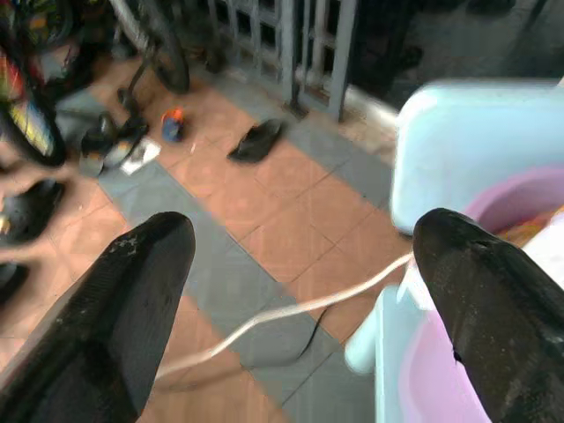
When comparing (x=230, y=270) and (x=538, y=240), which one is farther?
(x=230, y=270)

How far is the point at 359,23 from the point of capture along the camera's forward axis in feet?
3.362

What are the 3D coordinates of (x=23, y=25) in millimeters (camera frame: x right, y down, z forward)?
(-851, -599, 1135)

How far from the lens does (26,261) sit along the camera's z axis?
3.030 ft

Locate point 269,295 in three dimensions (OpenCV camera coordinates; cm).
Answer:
(-4.4, 20.4, 86.9)

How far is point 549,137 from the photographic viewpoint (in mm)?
327

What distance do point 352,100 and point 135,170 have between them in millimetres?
732

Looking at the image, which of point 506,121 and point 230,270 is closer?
point 506,121

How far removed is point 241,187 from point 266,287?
12.50 inches

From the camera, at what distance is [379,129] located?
1.157 meters

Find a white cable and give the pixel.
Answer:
(291,310)

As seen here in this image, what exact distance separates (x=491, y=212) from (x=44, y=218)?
3.525 feet

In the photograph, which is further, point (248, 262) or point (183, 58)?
point (183, 58)

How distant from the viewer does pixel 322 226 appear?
3.166 ft

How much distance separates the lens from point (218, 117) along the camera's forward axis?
1.214m

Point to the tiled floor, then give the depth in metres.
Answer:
[265, 233], 0.958 metres

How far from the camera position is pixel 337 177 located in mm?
1055

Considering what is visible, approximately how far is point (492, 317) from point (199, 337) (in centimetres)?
82.9

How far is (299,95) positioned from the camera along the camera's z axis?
3.959ft
